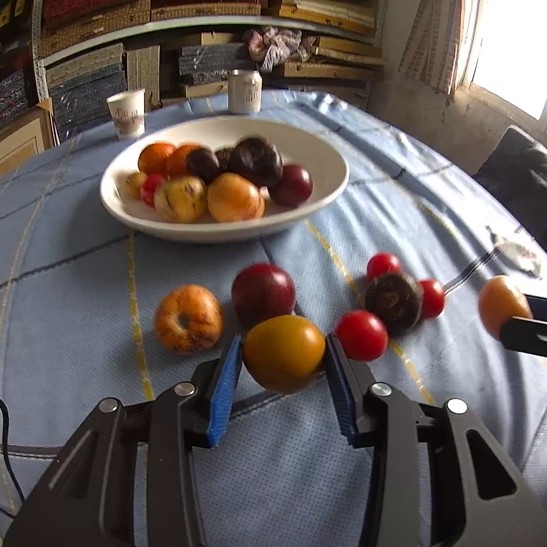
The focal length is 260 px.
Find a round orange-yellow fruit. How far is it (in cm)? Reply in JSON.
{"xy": [284, 352], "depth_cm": 10.1}
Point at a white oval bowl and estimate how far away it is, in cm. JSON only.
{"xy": [328, 168], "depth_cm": 25.7}
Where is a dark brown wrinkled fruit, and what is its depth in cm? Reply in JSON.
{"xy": [393, 298], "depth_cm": 15.4}
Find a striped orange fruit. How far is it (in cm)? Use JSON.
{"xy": [188, 318], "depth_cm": 13.0}
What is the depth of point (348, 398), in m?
0.076
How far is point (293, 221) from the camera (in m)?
0.187
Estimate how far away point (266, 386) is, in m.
0.108
